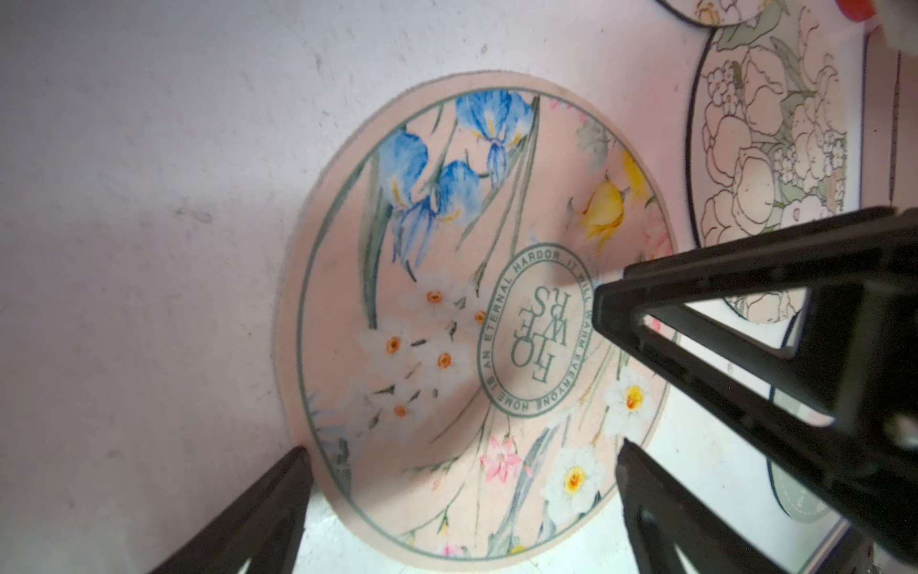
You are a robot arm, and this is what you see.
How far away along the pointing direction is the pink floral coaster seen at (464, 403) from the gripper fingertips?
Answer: 24 mm
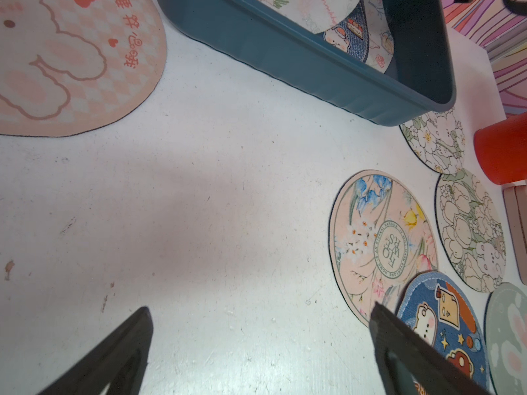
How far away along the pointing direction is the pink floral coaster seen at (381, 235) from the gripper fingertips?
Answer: 151 mm
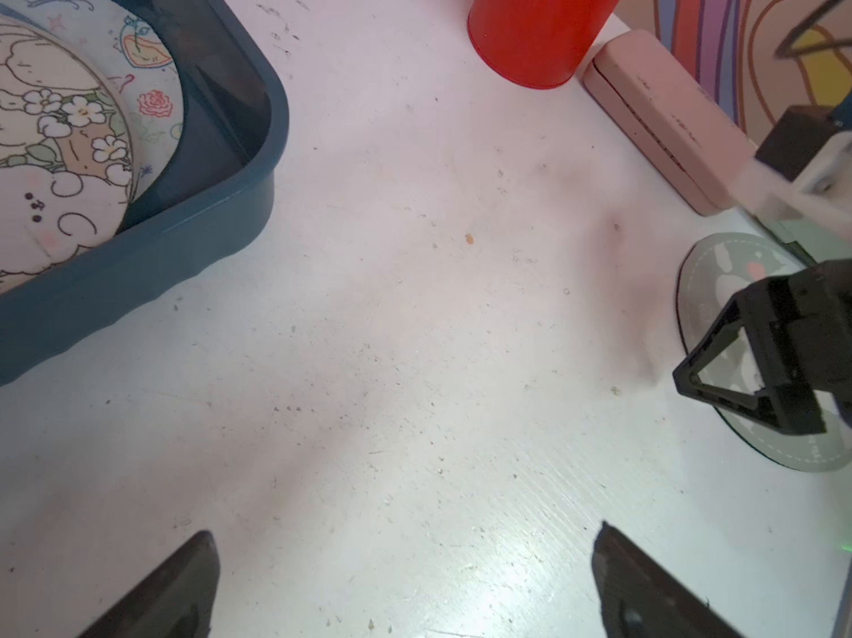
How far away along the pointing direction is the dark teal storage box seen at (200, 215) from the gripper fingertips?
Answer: 93 mm
